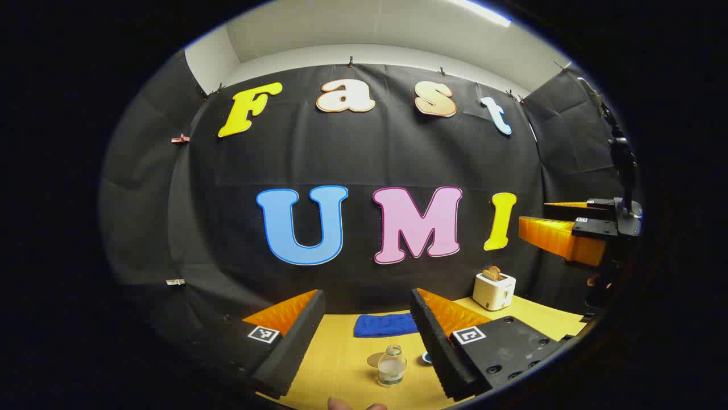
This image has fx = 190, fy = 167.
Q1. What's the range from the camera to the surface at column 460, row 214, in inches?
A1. 26.9 in.

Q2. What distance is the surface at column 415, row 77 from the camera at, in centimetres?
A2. 63.4 cm.

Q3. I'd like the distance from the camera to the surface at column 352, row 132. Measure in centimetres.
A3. 63.2 cm.

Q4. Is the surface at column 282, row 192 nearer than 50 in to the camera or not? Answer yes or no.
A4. Yes.

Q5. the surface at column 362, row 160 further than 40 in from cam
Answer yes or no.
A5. No.

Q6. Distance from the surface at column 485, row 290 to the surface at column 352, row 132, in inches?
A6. 37.3 in.

